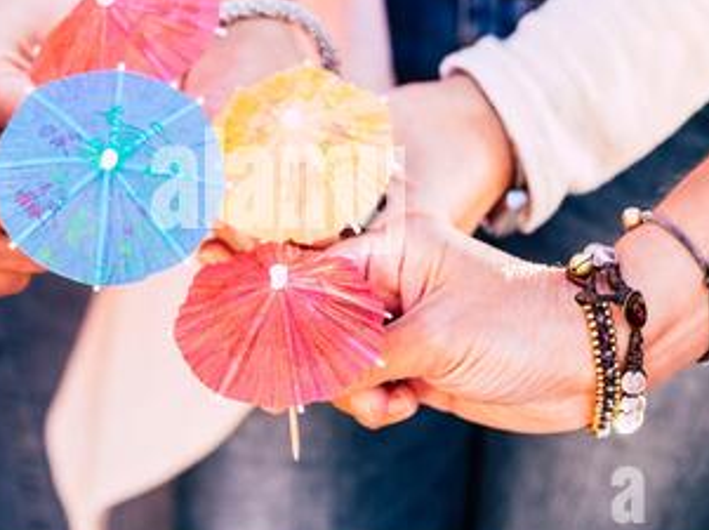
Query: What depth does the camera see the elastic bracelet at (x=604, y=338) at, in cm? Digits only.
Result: 65.1
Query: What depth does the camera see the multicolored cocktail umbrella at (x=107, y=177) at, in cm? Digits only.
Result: 63.7
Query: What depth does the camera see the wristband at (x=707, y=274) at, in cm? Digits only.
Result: 65.5
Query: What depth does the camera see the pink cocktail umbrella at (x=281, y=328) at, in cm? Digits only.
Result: 64.1
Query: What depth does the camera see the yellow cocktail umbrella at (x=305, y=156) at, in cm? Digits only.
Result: 67.7
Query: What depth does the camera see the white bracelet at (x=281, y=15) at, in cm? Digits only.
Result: 74.5
